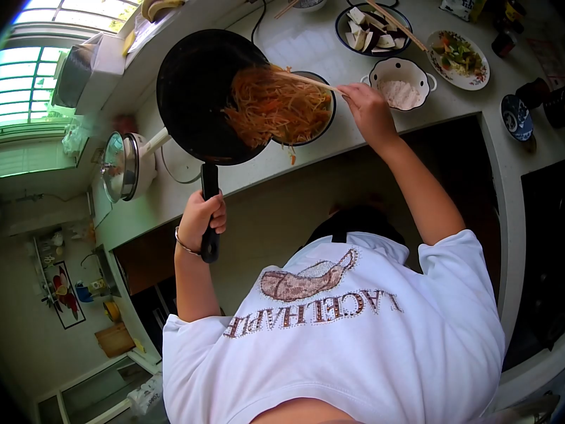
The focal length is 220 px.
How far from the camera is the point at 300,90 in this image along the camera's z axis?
1.388 feet

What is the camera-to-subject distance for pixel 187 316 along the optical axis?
33.8cm

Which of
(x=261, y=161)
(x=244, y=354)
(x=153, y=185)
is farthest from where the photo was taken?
(x=153, y=185)

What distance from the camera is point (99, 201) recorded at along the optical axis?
1287 mm

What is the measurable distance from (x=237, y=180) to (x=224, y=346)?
0.468m

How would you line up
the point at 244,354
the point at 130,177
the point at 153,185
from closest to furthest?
the point at 244,354
the point at 130,177
the point at 153,185

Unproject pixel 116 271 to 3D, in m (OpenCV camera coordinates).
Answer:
(-1.398, 0.494, 1.385)

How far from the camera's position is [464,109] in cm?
33.1

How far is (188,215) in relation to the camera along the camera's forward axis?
1.026 feet

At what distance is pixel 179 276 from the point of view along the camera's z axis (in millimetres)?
333

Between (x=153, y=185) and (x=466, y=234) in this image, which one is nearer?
(x=466, y=234)

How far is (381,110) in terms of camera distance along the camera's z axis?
0.883ft

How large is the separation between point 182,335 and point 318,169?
1.106 metres

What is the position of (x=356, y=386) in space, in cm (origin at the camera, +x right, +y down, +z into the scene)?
(6.5, 15.7, 14.1)

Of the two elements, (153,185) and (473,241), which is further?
(153,185)

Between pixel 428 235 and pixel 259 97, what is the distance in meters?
0.429

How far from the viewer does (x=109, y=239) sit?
4.143 ft

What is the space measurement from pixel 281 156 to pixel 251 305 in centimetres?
37.5

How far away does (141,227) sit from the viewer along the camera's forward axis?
96.1 cm

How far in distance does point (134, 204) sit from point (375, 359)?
1.192 m

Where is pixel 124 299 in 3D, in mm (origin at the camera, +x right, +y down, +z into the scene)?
(-1347, 732, 1383)

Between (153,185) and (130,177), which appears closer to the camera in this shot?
(130,177)

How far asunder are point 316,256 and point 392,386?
280 mm
